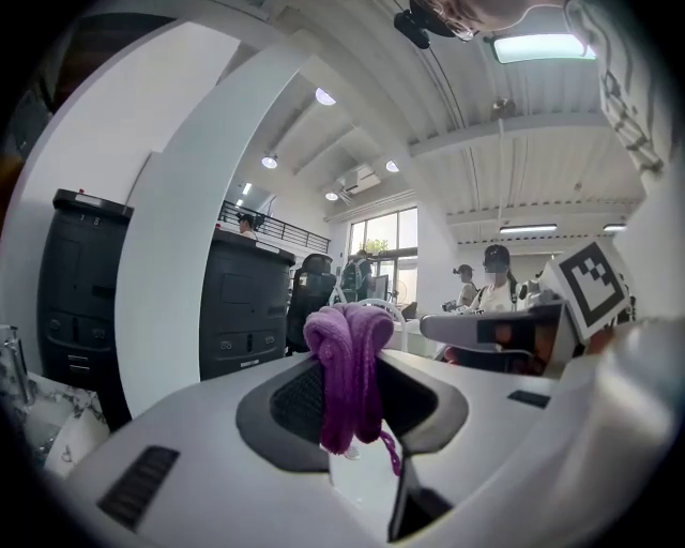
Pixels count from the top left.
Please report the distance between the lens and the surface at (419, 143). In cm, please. I'd say 146 centimeters.
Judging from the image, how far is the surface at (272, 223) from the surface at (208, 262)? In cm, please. roughly 586 centimeters
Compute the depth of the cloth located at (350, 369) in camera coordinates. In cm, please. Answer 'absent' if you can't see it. It's 7 centimeters away.
